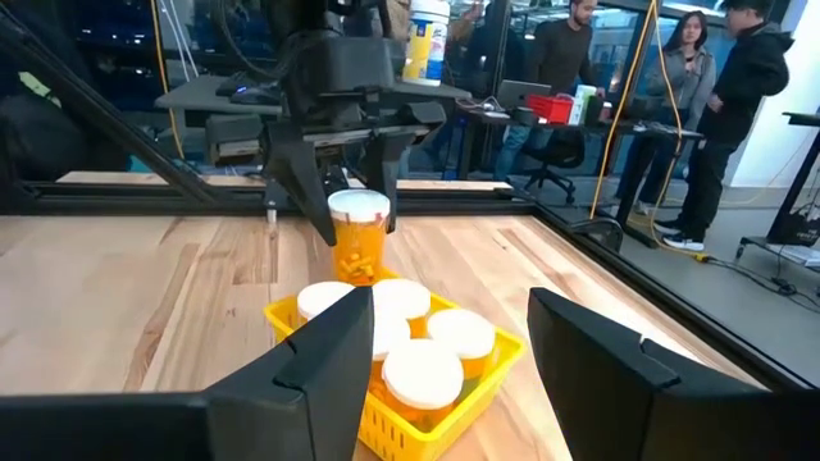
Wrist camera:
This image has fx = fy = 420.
gripper move toward the yellow basket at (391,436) (millimeters; count left and down and forward as positive)	(25, 133, 80)
required lateral move for the orange pill bottle at (360,205)	left
jaw tip to the white cap at (423,372) distance (millimeters)	142
fingertips to the orange pill bottle at (360,205) along approach axis (millimeters)	197
